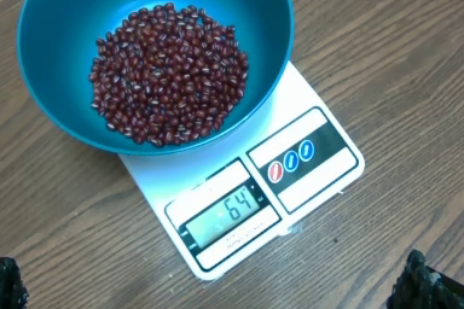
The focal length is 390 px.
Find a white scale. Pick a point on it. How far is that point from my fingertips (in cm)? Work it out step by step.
Where the fingertips would meet: pixel (211, 280), depth ≈ 9.5 cm
White scale: pixel (231, 190), depth ≈ 29.0 cm
Forward = object depth - fingertip depth = 29.0 - 9.5 = 19.5 cm
Right of the fingertips ≈ 1.3 cm
Down from the fingertips ≈ 0.2 cm
Total distance = √(forward² + right² + down²) = √(19.5² + 1.3² + 0.2²) = 19.5 cm
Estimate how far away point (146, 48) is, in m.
0.294
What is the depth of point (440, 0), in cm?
35.2
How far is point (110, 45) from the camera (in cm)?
29.7
